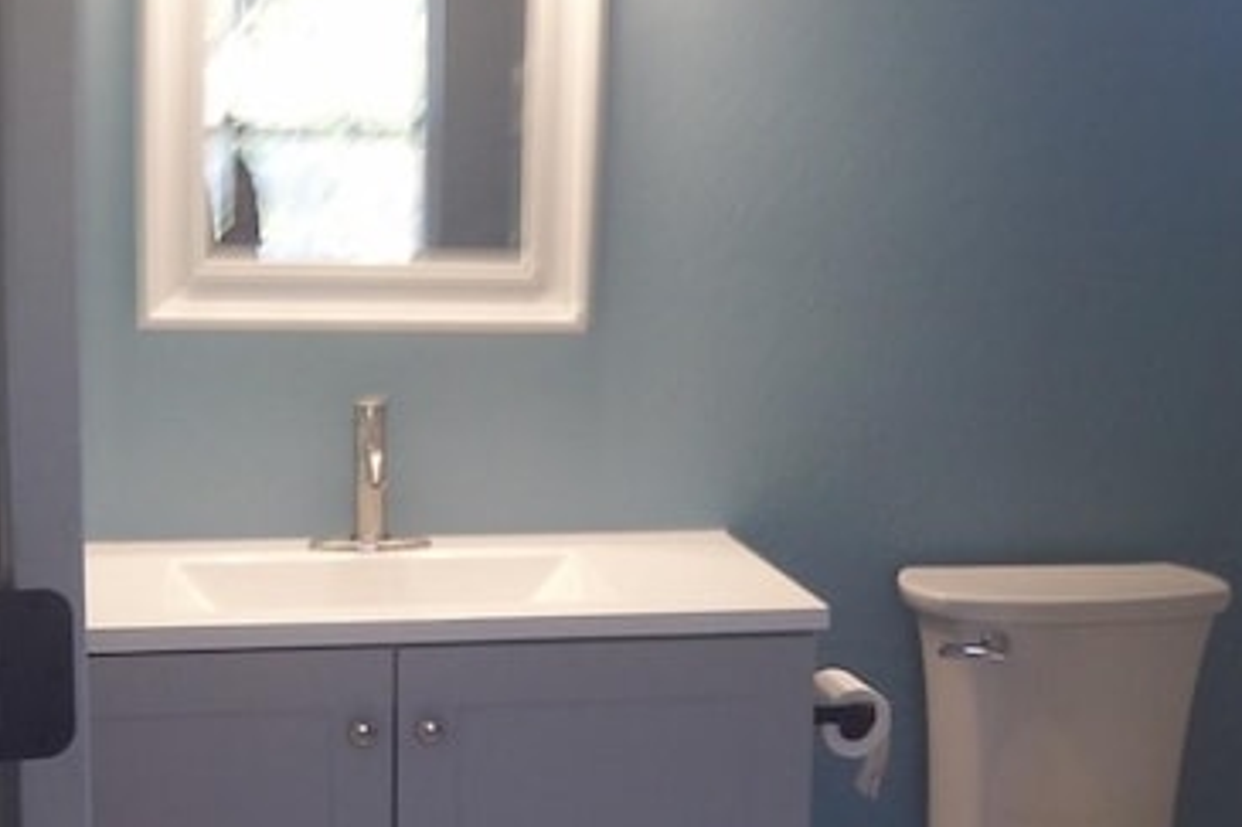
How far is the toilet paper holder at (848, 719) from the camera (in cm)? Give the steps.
Opposite edges: (813, 722), (875, 721)
Physical size ≈ 7.0 cm
Size in pixels = √((875 - 813)² + (722 - 721)²) = 62 px
Focal length ≈ 1640 px
Distance = focal length · physical size / size in pixels = 1640 · 7.0 / 62 = 185.2 cm
